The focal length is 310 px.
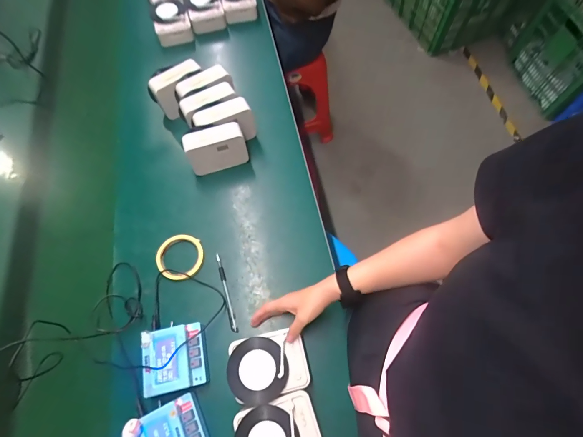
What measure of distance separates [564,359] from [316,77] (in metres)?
1.383

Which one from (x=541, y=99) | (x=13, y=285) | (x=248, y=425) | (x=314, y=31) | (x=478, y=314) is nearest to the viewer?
(x=478, y=314)

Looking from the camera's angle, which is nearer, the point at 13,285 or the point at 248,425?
the point at 248,425

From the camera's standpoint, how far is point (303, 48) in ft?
3.999

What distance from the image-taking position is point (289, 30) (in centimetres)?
111.8

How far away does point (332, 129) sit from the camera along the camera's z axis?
163.9 centimetres

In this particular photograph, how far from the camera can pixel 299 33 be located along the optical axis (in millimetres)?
1122

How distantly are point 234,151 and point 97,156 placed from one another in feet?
1.177

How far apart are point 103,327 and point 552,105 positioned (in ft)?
6.658

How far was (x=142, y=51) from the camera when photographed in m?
0.860

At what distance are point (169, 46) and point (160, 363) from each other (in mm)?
823

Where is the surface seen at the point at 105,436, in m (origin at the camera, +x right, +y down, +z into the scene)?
(-0.320, 0.377, 0.529)

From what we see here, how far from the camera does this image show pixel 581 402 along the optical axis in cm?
16.3

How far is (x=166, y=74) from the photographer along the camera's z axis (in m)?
0.715

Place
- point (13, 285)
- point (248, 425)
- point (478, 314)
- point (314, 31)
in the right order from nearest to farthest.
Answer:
point (478, 314)
point (248, 425)
point (13, 285)
point (314, 31)

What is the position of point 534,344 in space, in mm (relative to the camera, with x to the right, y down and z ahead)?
(151, 79, 191)

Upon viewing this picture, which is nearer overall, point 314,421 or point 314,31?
point 314,421

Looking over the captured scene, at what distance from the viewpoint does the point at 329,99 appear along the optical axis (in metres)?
1.482

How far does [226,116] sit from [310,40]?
72.3 centimetres

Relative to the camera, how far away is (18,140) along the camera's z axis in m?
0.784

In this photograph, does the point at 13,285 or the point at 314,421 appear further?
the point at 13,285

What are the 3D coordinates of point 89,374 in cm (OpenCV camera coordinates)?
(-35.9, 27.7, 54.6)

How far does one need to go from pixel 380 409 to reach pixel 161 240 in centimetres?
49.6
